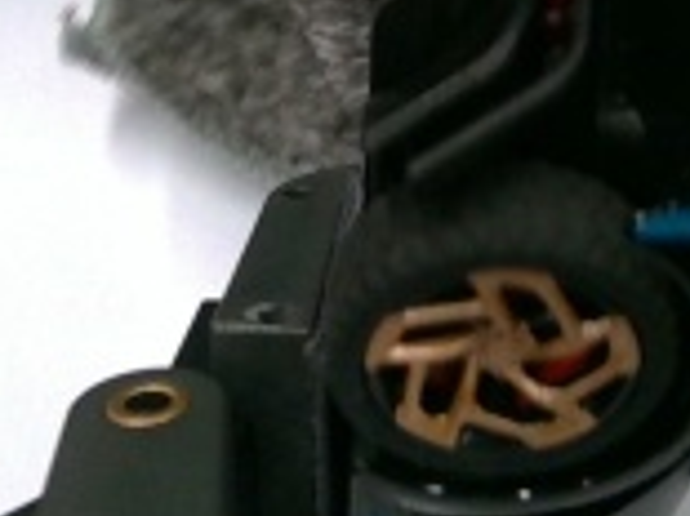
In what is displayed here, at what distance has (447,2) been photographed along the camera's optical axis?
0.225 feet

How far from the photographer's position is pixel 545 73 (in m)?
0.07

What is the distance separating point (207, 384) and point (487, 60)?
31 millimetres

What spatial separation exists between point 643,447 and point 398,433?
1.9 centimetres

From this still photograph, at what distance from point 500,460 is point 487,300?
0.01 m

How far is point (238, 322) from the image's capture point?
74mm

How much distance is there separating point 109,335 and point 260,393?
5.50 inches

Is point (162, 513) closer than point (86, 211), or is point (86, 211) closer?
point (162, 513)

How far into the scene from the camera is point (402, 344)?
2.88 inches

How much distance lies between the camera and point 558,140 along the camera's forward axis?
0.232 feet

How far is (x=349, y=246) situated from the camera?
7.7cm

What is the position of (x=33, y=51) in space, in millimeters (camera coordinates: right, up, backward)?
(-78, 53, -247)

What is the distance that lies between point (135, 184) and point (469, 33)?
0.17 metres

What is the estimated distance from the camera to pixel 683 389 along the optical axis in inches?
2.87

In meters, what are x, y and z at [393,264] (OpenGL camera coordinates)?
(0.004, 0.000, -0.071)

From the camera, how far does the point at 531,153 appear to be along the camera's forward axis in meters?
0.07

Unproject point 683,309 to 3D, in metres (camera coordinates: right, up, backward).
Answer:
(0.025, -0.004, -0.071)

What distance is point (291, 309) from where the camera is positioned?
76 millimetres

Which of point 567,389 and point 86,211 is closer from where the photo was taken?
point 567,389
